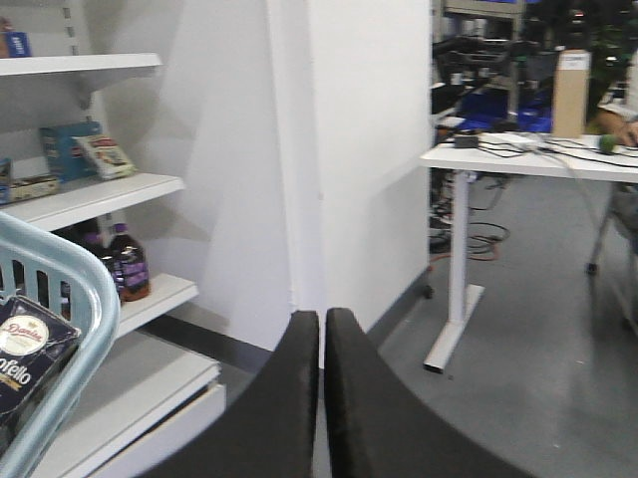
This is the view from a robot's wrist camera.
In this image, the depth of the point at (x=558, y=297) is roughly 2.21 metres.
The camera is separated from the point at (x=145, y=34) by 1.42 metres.
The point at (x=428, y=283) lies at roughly 2.26 metres from the camera.
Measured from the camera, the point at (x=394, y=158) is 1.74 metres away.
